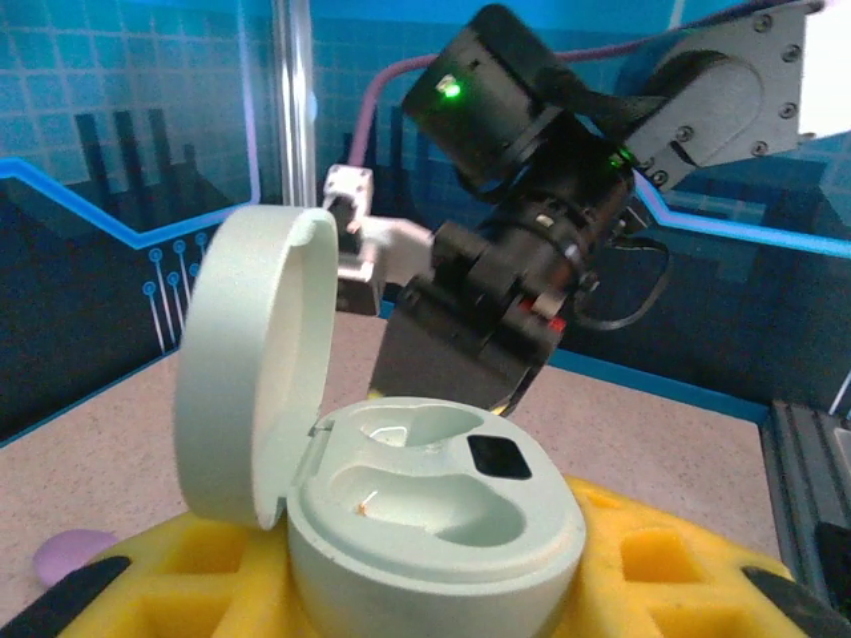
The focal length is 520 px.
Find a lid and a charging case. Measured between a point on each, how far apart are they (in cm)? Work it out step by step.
Lid: pixel (255, 348), depth: about 4.9 cm
Charging case: pixel (423, 541), depth: about 5.5 cm
Difference across the image: about 2.6 cm
Depth difference = 5.5 - 4.9 = 0.6 cm
Distance = sqrt(difference across the image^2 + depth difference^2) = sqrt(2.6^2 + 0.6^2) = 2.7 cm
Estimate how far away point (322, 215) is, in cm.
7.5
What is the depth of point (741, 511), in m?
0.49
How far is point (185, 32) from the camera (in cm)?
60.6
